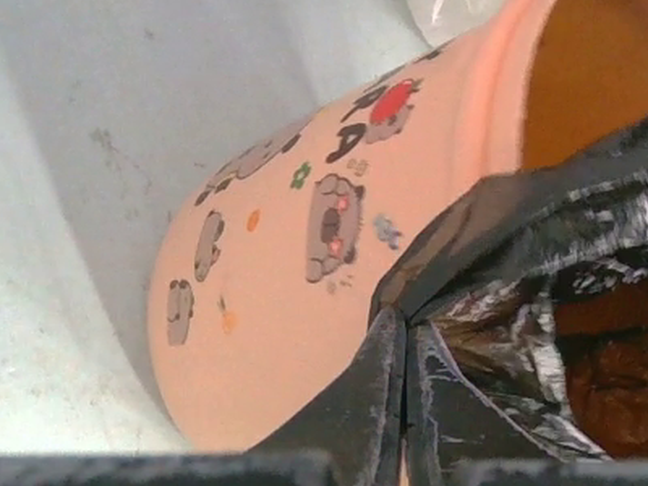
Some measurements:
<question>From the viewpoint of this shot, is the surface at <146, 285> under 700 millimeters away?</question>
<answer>yep</answer>
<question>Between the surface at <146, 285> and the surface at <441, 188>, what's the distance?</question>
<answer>219 millimeters</answer>
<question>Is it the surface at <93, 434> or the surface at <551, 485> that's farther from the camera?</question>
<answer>the surface at <93, 434></answer>
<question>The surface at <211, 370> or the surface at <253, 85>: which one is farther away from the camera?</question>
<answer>the surface at <253, 85></answer>
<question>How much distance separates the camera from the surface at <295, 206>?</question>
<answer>264 millimeters</answer>
